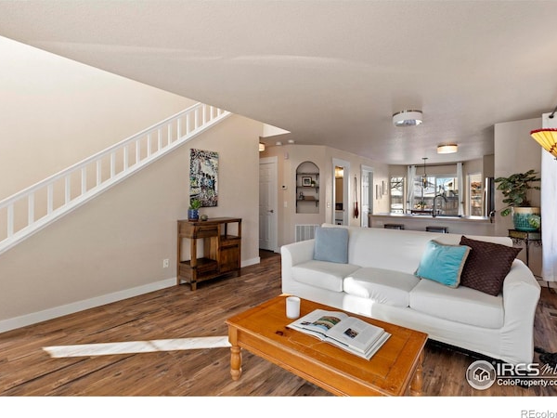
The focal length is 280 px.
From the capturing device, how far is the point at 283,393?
1720 millimetres

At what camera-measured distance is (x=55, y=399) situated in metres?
1.68

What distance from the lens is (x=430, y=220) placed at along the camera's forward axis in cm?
534

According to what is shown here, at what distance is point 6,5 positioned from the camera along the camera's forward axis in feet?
5.47

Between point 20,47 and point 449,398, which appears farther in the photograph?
point 20,47

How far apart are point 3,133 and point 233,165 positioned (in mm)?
2738

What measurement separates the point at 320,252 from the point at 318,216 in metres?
2.85

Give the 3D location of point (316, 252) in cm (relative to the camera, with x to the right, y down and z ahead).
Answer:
(44, 51, 327)

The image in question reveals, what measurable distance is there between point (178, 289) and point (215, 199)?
1.46 metres

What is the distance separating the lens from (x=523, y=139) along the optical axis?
3910 millimetres

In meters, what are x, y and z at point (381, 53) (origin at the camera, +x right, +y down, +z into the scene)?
(0.81, -1.22, 2.17)

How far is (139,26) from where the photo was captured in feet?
6.12

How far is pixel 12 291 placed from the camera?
2628mm

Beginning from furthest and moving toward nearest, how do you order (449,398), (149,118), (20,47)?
(149,118), (20,47), (449,398)

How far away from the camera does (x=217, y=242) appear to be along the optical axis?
4055 mm

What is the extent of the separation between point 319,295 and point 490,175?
662 cm

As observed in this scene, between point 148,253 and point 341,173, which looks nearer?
point 148,253

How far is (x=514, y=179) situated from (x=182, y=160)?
457cm

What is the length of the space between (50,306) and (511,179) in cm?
570

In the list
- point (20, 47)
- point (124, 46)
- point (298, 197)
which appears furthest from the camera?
point (298, 197)

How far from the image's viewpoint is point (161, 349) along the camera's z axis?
2.26 meters

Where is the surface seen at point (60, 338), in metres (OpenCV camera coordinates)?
(-1.89, 1.13, 2.45)

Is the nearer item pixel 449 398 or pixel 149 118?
pixel 449 398
